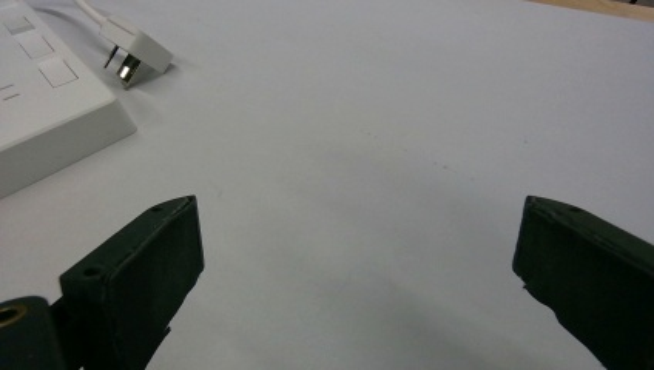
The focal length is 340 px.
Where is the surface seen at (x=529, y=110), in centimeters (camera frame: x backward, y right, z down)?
(-20.3, 12.4, -4.5)

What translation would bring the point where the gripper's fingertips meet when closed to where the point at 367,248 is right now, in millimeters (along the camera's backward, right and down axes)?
(-34, 9, 22)

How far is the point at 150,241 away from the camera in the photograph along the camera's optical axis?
69mm

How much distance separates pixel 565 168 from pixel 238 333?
17.6 cm

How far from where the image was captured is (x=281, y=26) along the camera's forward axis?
11.01 inches

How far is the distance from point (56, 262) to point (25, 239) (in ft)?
0.078

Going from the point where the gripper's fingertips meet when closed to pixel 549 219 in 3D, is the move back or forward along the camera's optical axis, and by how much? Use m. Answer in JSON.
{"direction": "back", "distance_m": 0.042}

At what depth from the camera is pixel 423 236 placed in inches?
5.89

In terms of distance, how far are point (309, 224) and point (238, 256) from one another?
3.4 centimetres

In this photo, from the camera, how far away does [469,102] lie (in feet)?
0.688

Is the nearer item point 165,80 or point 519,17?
point 165,80

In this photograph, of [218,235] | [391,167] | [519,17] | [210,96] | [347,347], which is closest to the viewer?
[347,347]

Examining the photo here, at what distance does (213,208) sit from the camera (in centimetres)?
16.3

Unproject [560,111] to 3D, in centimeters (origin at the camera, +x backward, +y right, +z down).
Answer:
(-20.2, 14.2, -4.4)

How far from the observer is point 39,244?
0.499 feet

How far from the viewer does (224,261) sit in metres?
0.145

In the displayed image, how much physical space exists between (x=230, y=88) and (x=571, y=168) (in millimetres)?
207

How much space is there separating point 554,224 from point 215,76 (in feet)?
0.737

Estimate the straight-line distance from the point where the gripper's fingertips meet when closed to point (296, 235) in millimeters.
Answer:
48

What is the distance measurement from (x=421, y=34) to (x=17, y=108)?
26.8 centimetres

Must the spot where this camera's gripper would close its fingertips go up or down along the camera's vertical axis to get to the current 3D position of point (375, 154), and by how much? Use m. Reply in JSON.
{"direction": "up", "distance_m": 0.023}

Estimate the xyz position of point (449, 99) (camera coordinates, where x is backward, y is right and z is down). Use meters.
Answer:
(-0.212, 0.078, -0.054)

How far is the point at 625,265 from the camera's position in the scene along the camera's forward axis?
0.056 meters

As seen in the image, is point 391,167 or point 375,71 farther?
point 375,71

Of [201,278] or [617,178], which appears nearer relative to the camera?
[201,278]

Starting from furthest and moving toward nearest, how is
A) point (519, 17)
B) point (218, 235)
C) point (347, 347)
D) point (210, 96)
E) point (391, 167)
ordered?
point (519, 17) → point (210, 96) → point (391, 167) → point (218, 235) → point (347, 347)

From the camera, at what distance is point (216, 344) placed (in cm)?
12.3
